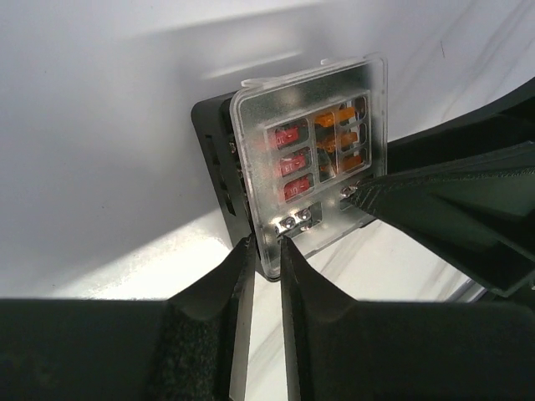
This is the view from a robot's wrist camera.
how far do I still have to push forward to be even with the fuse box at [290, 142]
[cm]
Around 1.7 cm
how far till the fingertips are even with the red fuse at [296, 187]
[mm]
Around 9 mm
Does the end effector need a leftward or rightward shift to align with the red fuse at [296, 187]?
Right
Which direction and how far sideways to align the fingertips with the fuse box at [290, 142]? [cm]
1.3 cm right
